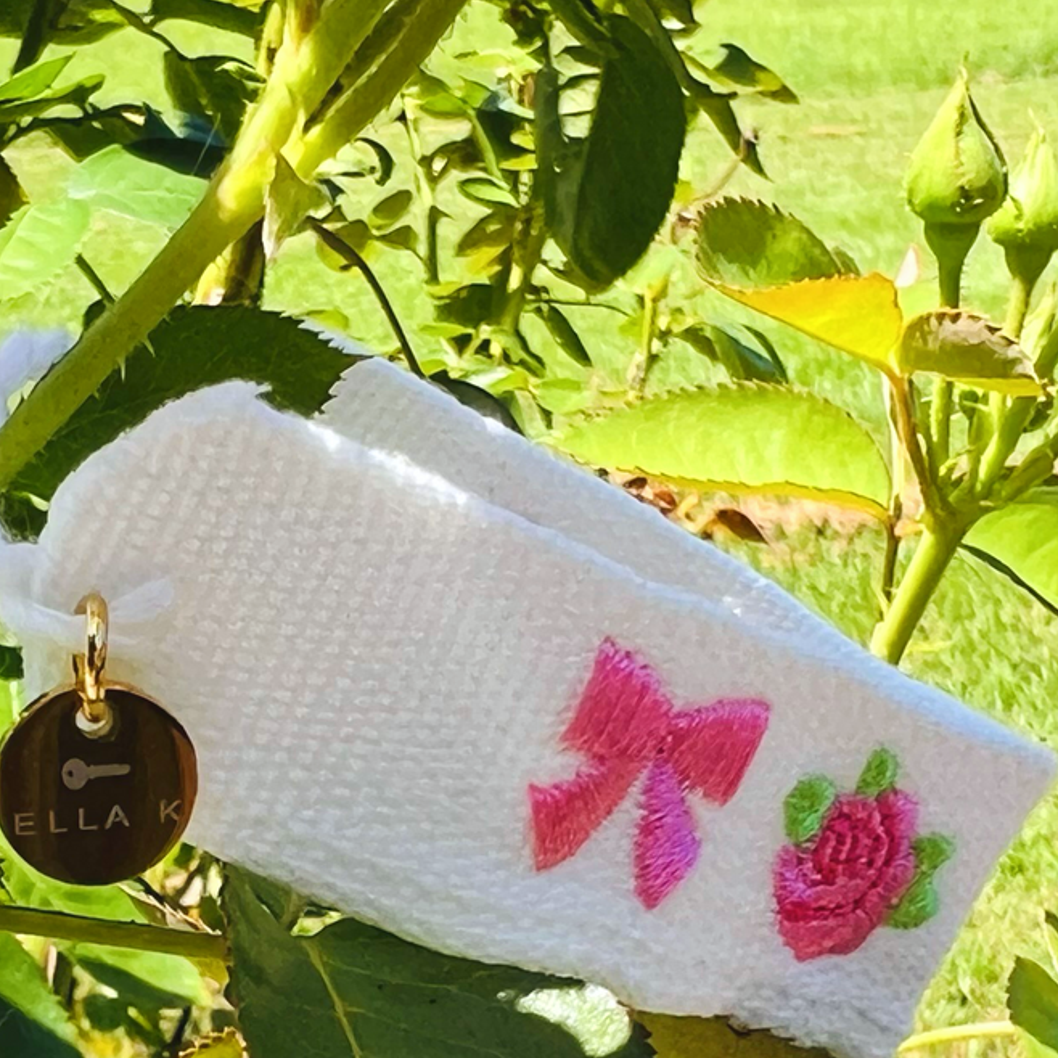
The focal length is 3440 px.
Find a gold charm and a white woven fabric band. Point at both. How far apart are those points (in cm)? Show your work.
Gold charm: at (94, 774), depth ≈ 25.6 cm
White woven fabric band: at (533, 716), depth ≈ 27.0 cm
Gap across the image ≈ 3.5 cm
Depth gap = 27.0 − 25.6 = 1.4 cm
Straight-line distance = √(gap across the image² + depth gap²) = √(3.5² + 1.4²) = 3.8 cm
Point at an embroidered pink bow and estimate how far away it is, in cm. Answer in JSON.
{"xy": [652, 758], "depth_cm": 27.4}
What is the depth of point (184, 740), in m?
0.258
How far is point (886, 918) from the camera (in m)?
0.286
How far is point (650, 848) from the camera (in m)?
0.276
